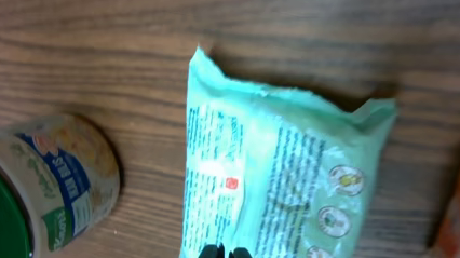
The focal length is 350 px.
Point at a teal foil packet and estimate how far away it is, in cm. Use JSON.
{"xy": [283, 152], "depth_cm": 12.9}
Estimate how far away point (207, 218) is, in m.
0.152
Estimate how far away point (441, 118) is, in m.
0.129
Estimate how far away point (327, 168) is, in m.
0.124
